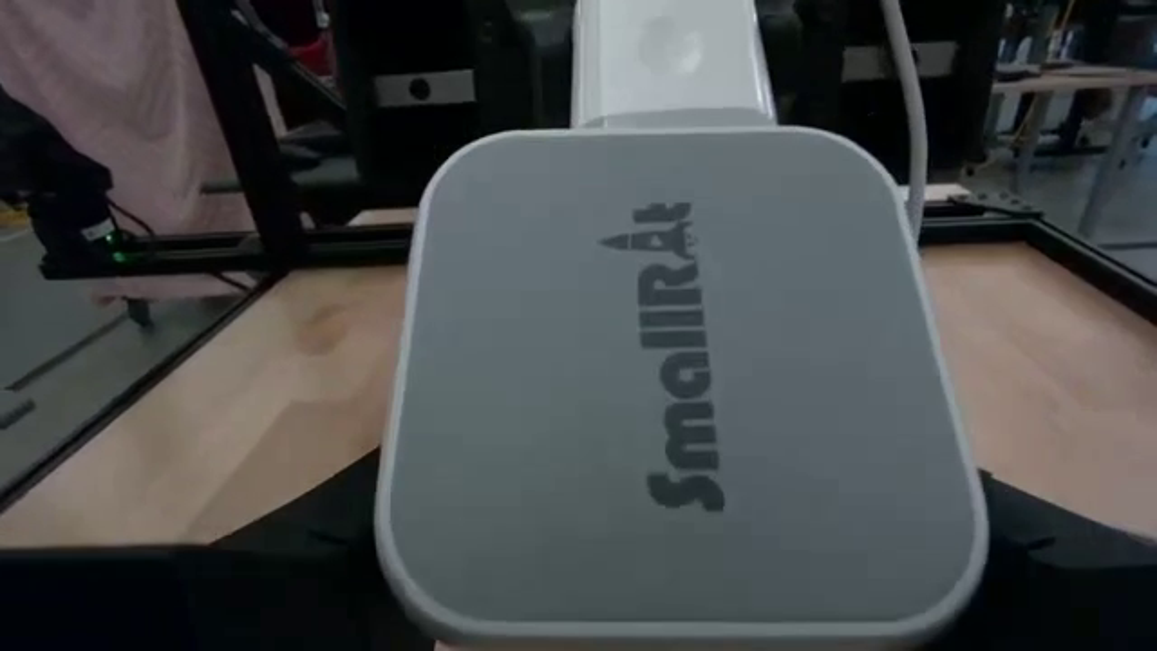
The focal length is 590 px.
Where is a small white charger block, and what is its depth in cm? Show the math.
Location: (680, 471)
Opposite edges: (395, 387), (948, 387)
Apparent size = 948 - 395 = 553 px
True size ≈ 5.9 cm
Depth = focal length * true size / apparent size = 590 * 5.9 / 553 = 6.3 cm
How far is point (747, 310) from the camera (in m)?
0.065
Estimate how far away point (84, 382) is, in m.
1.942
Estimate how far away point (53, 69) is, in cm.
179.0
